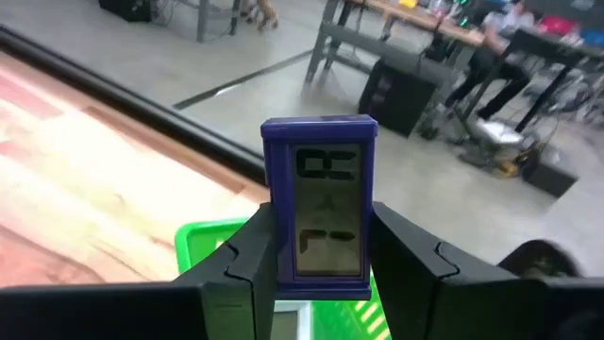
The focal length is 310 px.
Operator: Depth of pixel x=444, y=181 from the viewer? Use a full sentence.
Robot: The range from the camera to pixel x=444, y=181 is 218.8 centimeters.
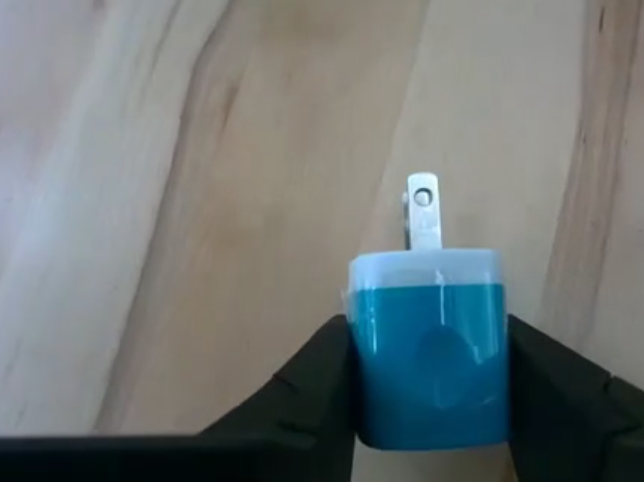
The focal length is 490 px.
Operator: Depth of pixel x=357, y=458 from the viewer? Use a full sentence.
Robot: The range from the camera to pixel x=357, y=458 is 10.2 centimeters.
